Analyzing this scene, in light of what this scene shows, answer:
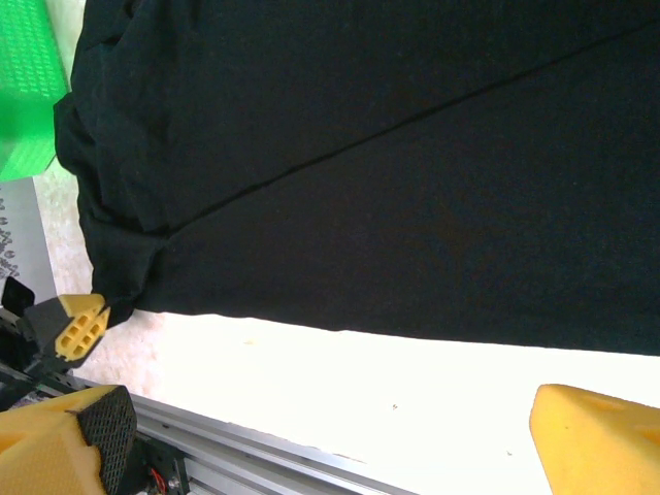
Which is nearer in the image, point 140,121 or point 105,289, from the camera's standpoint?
point 140,121

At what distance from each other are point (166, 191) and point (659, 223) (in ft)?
1.23

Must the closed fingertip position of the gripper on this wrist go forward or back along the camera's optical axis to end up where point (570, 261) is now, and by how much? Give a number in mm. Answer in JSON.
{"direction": "forward", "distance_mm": 93}

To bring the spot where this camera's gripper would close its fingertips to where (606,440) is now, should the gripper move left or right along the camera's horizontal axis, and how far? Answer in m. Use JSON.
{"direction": "right", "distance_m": 0.047}

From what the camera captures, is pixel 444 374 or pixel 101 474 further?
pixel 444 374

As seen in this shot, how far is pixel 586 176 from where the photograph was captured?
0.579ft

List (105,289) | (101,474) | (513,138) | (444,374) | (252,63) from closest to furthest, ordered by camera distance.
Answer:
(101,474), (513,138), (444,374), (252,63), (105,289)

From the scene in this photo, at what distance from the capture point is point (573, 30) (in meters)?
0.17

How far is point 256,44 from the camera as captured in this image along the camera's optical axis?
28.6 cm

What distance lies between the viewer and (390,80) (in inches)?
9.00

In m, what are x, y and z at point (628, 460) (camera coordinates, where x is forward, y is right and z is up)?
(0.064, 0.048, -0.033)

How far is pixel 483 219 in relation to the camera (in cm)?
20.9

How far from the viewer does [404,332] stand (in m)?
0.25

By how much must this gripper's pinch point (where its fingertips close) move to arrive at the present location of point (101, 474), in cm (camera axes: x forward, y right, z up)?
(-1.1, -4.8, -1.0)

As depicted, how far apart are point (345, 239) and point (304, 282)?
5.2 centimetres

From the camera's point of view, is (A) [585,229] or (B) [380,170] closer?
(A) [585,229]

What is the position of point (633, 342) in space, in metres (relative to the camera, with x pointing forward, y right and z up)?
(0.175, 0.132, -0.040)

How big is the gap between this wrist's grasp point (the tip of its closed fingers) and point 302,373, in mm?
236

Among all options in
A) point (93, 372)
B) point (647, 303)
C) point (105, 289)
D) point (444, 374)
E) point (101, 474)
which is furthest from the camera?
point (93, 372)

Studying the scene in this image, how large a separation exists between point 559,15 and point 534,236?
0.317ft

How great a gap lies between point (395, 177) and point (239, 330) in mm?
208

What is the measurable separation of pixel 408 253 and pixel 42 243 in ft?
2.50

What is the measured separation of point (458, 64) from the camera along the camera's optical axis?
0.667 feet

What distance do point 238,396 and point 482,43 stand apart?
343 mm

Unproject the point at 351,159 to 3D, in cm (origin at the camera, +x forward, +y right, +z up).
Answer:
(25.4, 1.3, 5.8)

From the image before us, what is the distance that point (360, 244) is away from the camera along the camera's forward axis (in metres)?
0.26

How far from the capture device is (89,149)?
455mm
